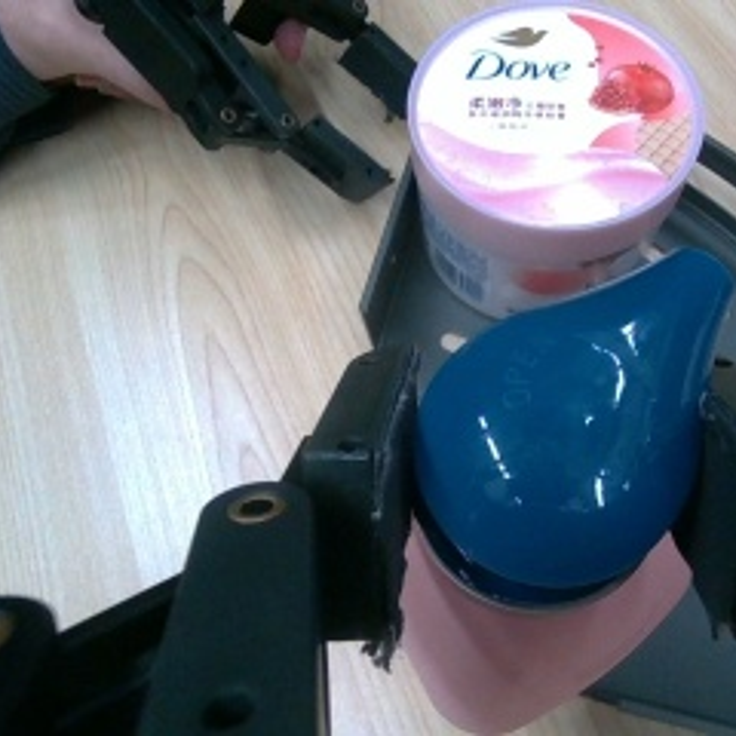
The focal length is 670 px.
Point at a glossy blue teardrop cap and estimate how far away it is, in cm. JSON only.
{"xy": [559, 424], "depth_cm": 8.5}
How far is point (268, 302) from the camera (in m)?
0.269
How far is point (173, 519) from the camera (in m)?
0.237
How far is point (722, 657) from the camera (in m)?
0.218
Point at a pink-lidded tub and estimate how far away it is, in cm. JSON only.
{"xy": [556, 99], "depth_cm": 21.6}
